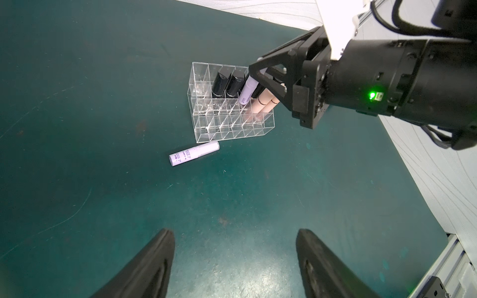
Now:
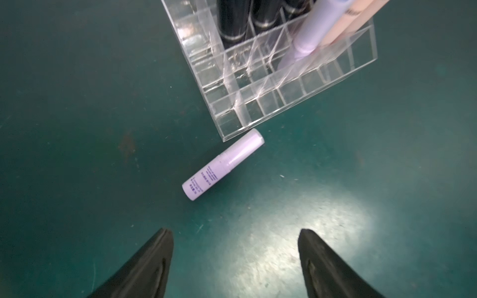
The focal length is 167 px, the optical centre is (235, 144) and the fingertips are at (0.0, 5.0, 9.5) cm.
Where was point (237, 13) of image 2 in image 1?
[221, 87]
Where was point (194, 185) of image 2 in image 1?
[177, 156]
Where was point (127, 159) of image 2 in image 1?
[138, 133]
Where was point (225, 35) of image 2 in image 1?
[214, 92]
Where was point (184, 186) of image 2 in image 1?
[171, 155]
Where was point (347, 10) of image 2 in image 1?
[259, 101]
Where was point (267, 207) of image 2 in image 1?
[213, 185]
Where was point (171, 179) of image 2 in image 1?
[161, 153]
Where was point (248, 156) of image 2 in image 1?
[209, 153]
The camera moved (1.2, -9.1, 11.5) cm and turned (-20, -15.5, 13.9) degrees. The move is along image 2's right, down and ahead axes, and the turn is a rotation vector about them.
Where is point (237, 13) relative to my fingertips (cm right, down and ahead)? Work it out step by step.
In image 1: (221, 87)
Lens distortion: small
Corrected for the turn = (221, 87) rotated by (20, 15.5, -13.9) degrees = (244, 10)
Shift in x = 244 - 237 = 7 px, too small to triangulate
Depth ≈ 9.6 cm
Right of the camera ≈ 0.1 cm
Down from the camera ≈ -7.0 cm
From the fingertips = (right, down, depth) - fingertips = (0.1, -7.0, 9.6) - (0.0, 5.0, 9.5) = (0.1, -12.0, 0.1) cm
If I closed now, would that point be between the fingertips? no
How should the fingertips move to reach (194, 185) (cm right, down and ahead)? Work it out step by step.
In image 1: (177, 156)
Lens distortion: small
Corrected for the turn = (177, 156) rotated by (20, 15.5, -13.9) degrees = (221, 106)
Shift in y = 106 - 185 = -79 px
Pixels from centre = 106 - 144 = -38 px
Depth = (focal length × move down - pixels from centre × move ahead) / shift = (167 × (-9.1) - (-38) × 11.5) / (-79) = (-1519.7 - (-437)) / (-79) = -1082.7 / (-79) = 13.7 cm
Right of the camera ≈ -3.4 cm
Down from the camera ≈ 3.2 cm
From the fingertips = (right, down, depth) - fingertips = (-3.4, 3.2, 13.7) - (0.0, 5.0, 9.5) = (-3.4, -1.8, 4.2) cm
If I closed now, would that point be between the fingertips? no
